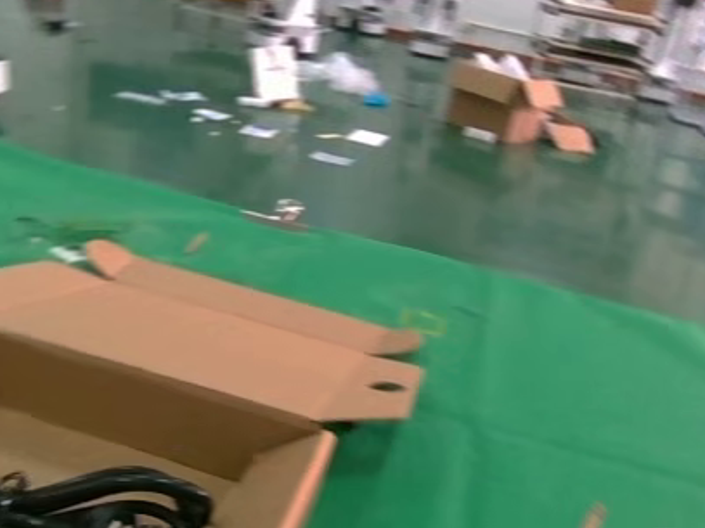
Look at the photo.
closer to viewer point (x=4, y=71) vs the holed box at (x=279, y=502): holed box at (x=279, y=502)
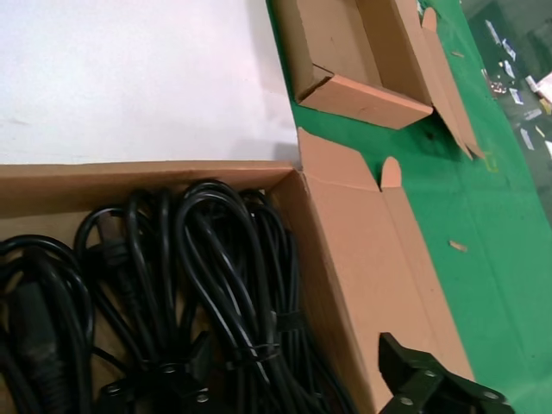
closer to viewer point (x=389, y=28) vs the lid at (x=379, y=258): lid at (x=379, y=258)
